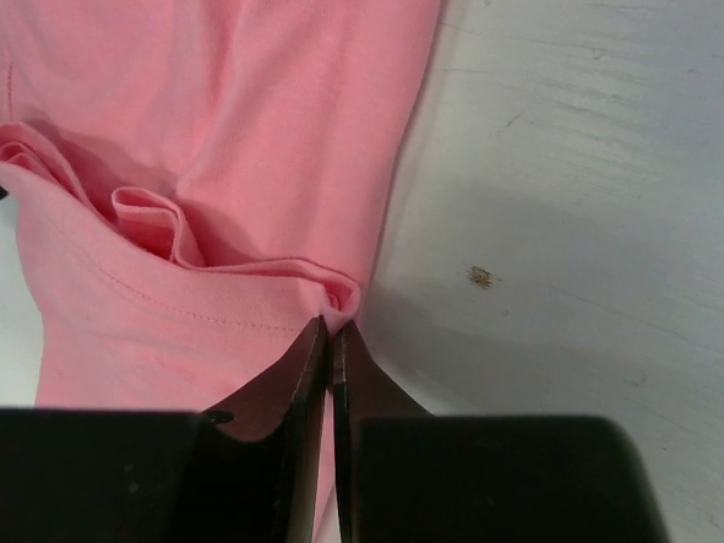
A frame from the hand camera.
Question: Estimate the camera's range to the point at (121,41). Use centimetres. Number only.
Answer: 16.2

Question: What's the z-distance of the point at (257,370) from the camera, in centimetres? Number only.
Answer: 16.4

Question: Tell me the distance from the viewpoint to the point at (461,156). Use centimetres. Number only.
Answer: 12.0

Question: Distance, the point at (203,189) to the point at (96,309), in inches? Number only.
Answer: 3.0

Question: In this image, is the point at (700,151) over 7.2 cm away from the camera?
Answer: Yep.

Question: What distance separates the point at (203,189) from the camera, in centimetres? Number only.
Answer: 15.5

